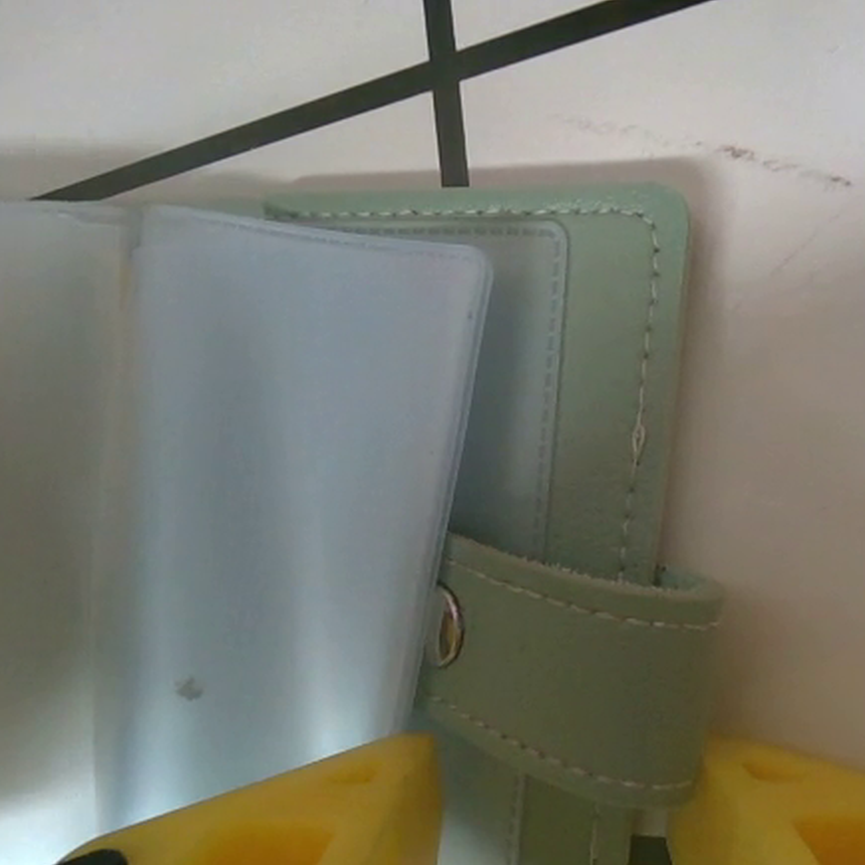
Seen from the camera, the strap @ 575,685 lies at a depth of 8 centimeters.
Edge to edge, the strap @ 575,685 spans 3 centimeters.
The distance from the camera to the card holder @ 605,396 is 9 centimeters.
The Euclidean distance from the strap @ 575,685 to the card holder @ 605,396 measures 3 centimeters.
